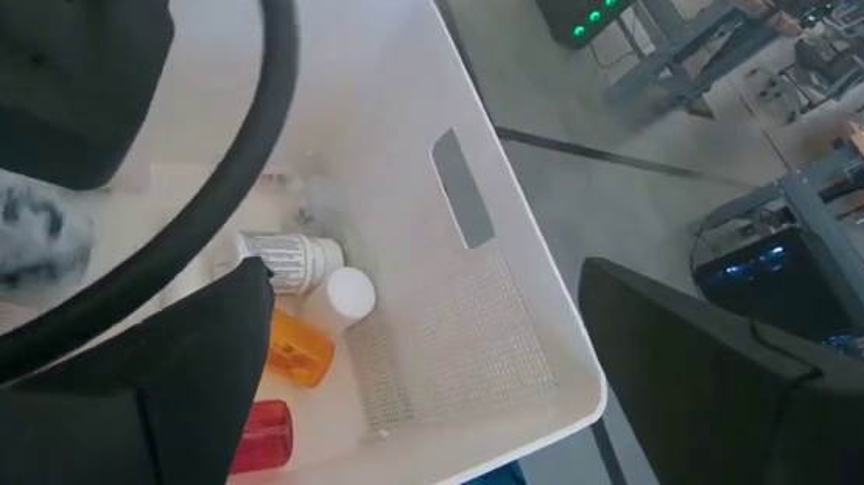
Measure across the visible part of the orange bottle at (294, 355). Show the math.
Physical size ≈ 4.3 cm
Edges: (284, 378), (309, 323)
Apparent size = √((309 − 284)² + (378 − 323)²) = 60 px
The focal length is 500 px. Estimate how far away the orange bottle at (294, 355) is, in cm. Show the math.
Depth = focal length × physical size ÷ apparent size = 500 × 4.3 ÷ 60 = 35.8 cm
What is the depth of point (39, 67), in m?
0.107
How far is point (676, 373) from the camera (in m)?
0.078
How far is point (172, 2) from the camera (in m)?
0.315
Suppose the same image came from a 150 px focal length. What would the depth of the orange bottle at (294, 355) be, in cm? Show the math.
Depth = focal length × physical size ÷ apparent size = 150 × 4.3 ÷ 60 = 10.8 cm
